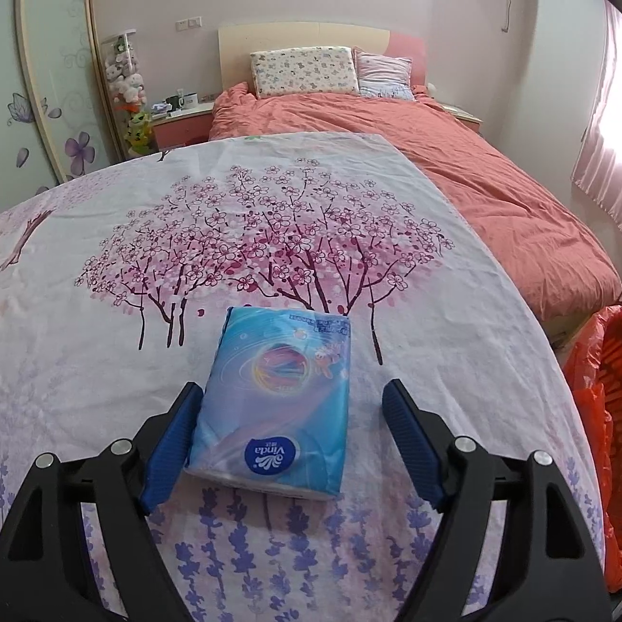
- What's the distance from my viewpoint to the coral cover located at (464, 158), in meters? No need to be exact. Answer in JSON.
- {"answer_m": 0.94}
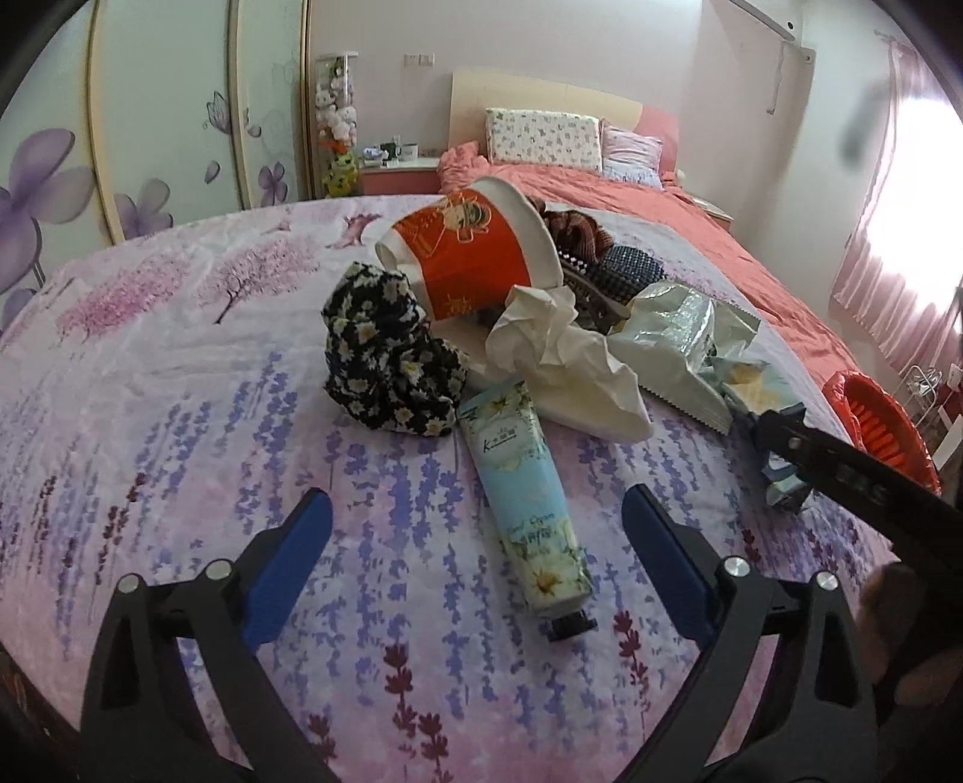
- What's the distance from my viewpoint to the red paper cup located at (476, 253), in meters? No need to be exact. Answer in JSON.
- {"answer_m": 0.18}
